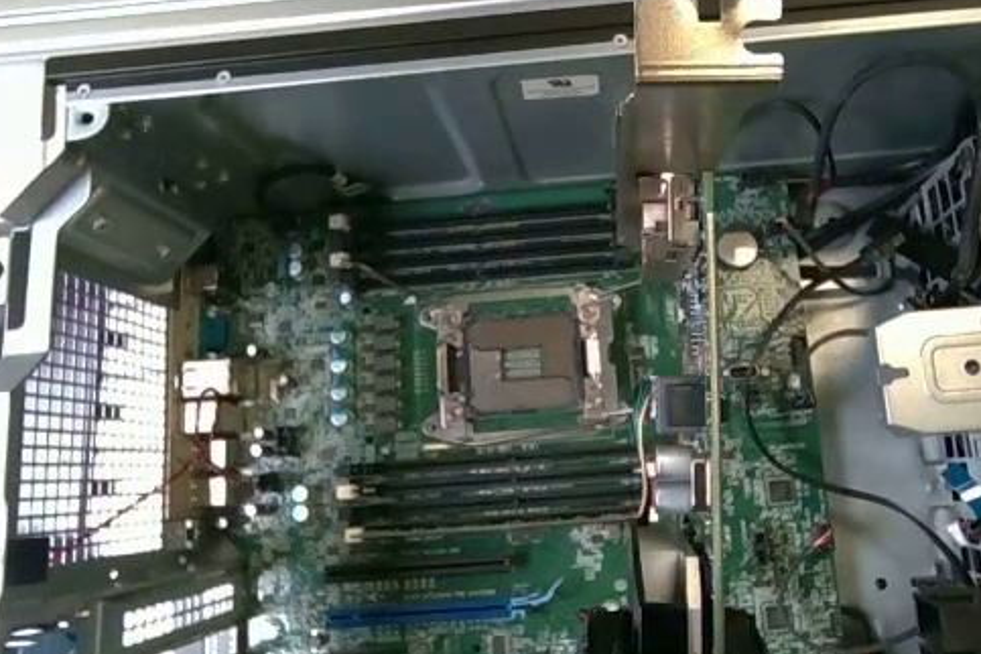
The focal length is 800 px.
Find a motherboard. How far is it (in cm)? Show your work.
Location: (482, 362)
Edge pixels: (245, 502), (814, 434)
Apparent size = √((814 − 245)² + (502 − 434)²) = 573 px
Actual size ≈ 28.4 cm
Depth = focal length × actual size / apparent size = 800 × 28.4 / 573 = 39.7 cm
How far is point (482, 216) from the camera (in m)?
0.419
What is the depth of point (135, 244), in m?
0.334
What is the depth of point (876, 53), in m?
0.291
